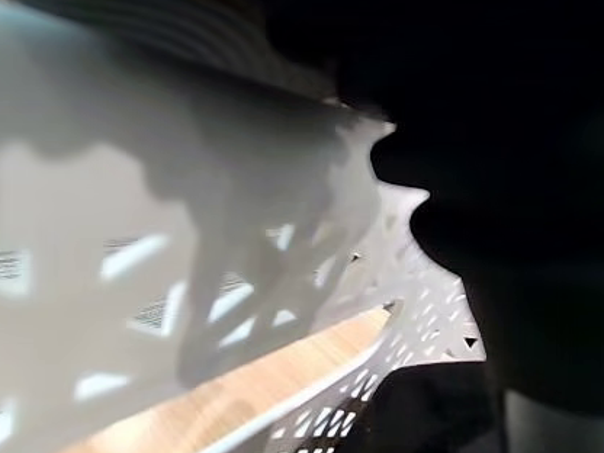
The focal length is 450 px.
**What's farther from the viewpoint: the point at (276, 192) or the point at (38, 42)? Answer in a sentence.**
Out of the point at (276, 192) and the point at (38, 42), the one further from the camera is the point at (276, 192).

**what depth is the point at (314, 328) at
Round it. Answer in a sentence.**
From the viewpoint of this photo, the point at (314, 328) is 0.11 m away.

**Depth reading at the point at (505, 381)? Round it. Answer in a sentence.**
The point at (505, 381) is at a depth of 0.07 m.

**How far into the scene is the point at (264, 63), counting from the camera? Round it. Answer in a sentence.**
The z-distance from the camera to the point at (264, 63) is 0.07 m.

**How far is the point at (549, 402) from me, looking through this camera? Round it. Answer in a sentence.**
The estimated depth of the point at (549, 402) from the camera is 0.07 m.

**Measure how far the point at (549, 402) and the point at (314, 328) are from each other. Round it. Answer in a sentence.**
The vector from the point at (549, 402) to the point at (314, 328) has a length of 0.06 m.

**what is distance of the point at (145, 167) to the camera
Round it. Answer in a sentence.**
The point at (145, 167) is at a depth of 0.06 m.

